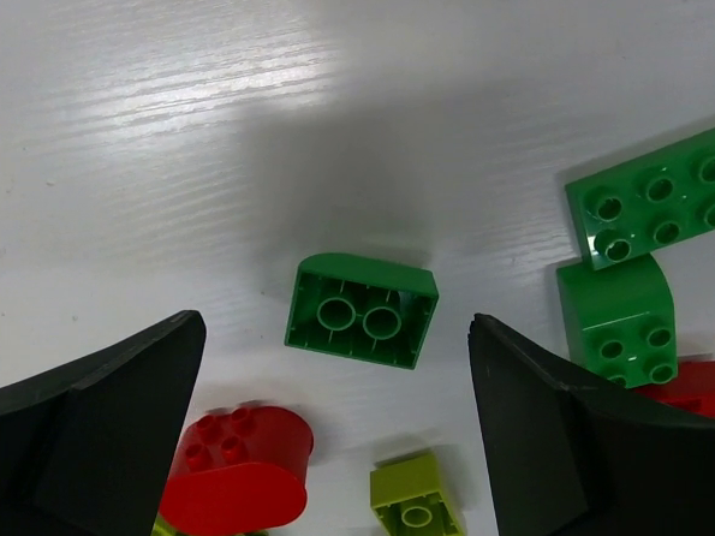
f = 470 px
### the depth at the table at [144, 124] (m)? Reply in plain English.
The depth is 0.155 meters.

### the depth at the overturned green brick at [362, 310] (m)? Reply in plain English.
The depth is 0.163 meters.

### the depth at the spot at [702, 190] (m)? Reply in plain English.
The depth is 0.155 meters.

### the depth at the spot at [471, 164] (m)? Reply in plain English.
The depth is 0.161 meters.

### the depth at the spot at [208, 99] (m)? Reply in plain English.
The depth is 0.152 meters.

